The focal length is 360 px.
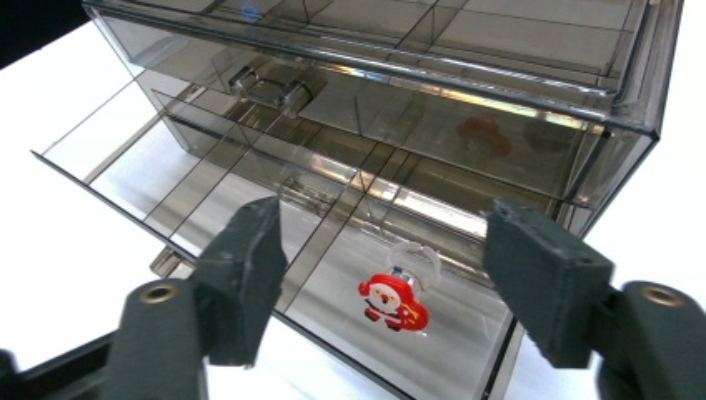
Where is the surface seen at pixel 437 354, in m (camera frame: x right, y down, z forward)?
(0.036, 0.065, 0.153)

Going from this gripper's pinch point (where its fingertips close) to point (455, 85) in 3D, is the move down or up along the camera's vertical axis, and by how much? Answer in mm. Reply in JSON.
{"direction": "up", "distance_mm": 39}

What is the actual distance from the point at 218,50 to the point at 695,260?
22.5 cm

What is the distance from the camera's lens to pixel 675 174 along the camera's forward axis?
0.19m

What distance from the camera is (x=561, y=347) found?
0.06 m

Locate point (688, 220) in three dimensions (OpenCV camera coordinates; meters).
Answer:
(0.163, 0.010, 0.173)

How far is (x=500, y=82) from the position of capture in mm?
92

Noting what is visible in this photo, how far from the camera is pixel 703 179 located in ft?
0.61

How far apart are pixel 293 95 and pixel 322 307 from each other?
9.9 centimetres

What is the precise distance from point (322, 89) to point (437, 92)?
0.04m

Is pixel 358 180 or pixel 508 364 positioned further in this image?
pixel 358 180

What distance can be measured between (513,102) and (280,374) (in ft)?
0.46

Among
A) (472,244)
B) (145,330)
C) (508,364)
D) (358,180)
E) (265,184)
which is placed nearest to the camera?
(145,330)

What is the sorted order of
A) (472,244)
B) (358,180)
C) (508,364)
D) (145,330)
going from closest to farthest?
(145,330), (508,364), (358,180), (472,244)

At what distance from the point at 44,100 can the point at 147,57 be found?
0.23 meters

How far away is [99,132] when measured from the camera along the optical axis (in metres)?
0.28

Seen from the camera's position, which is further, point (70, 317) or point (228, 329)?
point (70, 317)

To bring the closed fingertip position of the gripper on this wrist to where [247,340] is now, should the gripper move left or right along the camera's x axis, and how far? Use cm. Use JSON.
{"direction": "left", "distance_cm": 2.7}

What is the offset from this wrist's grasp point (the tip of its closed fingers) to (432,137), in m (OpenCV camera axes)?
(0.017, -0.028, 0.003)

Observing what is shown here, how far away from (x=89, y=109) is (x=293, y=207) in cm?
22.6

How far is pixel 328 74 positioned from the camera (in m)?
0.12

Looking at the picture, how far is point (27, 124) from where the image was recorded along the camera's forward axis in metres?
0.30

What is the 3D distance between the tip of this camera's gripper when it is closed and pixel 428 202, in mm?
93

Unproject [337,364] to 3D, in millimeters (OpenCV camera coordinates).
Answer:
(-6, 71, 157)

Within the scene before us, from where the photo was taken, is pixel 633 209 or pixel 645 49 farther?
pixel 633 209

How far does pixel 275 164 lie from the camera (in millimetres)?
194

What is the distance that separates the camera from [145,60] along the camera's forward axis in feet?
0.60
